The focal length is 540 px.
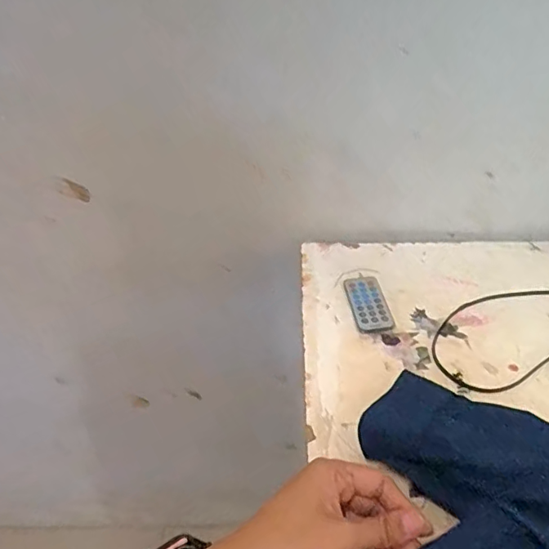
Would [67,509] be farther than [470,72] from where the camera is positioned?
Yes

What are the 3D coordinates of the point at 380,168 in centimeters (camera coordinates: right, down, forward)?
(12.6, -12.5, 64.0)

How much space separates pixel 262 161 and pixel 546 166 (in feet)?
1.107

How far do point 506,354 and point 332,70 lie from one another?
1.081 feet

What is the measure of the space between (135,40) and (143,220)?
38.6 centimetres

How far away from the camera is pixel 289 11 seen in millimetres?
434

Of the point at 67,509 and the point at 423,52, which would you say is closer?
the point at 423,52

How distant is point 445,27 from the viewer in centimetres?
53.1

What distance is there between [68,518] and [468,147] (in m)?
1.163

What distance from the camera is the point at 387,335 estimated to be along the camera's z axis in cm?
56.4

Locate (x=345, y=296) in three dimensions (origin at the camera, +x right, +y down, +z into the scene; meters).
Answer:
(0.080, 0.026, 0.608)

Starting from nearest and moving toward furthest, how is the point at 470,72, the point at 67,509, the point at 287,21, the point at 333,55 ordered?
1. the point at 287,21
2. the point at 333,55
3. the point at 470,72
4. the point at 67,509

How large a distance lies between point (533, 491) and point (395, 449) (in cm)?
10.3

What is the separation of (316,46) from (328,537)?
40.4 cm

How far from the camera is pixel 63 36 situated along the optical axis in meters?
0.329

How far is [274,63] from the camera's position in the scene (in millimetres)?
502

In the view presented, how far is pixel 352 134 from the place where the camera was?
60.0cm

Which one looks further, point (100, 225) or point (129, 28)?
point (100, 225)

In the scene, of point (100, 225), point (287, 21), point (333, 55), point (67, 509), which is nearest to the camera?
point (287, 21)

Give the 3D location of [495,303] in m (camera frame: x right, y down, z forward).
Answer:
(0.247, 0.032, 0.593)

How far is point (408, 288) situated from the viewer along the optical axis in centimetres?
61.3

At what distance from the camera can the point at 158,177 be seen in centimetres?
67.0

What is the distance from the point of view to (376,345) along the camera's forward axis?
1.828 feet
